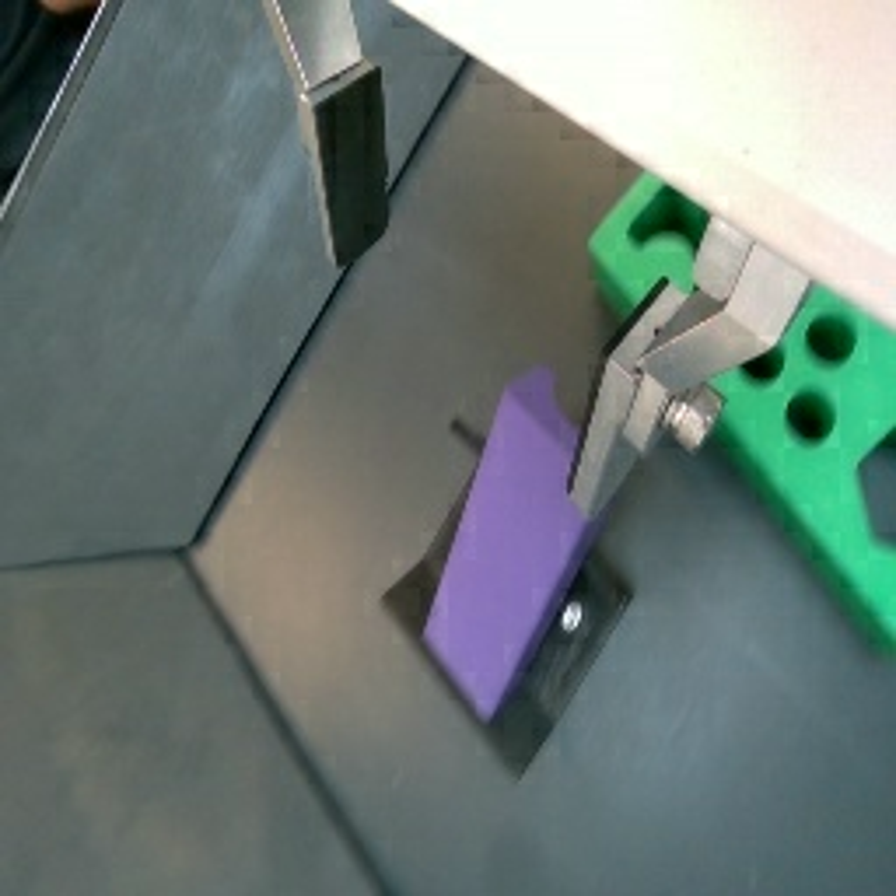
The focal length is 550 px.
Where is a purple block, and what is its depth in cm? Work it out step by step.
Location: (519, 540)
Edge pixels: (470, 703), (565, 417)
Size in pixels = √((565 - 470)² + (703 - 417)²) = 301 px
Physical size ≈ 15.3 cm
Depth = focal length · physical size / size in pixels = 550 · 15.3 / 301 = 28.0 cm
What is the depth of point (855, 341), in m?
0.270
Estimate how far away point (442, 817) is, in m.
0.364
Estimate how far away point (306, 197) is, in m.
0.424
